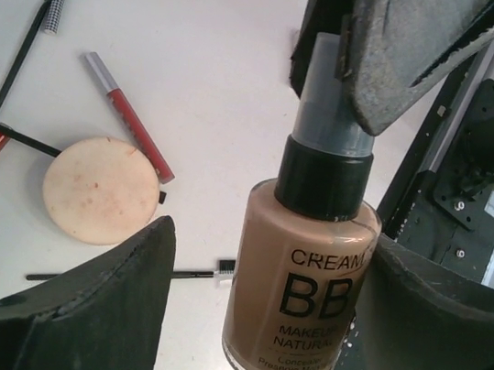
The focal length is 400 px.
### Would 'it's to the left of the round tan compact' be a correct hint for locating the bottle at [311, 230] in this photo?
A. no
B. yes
A. no

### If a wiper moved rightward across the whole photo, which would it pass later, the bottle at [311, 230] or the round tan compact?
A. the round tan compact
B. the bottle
B. the bottle

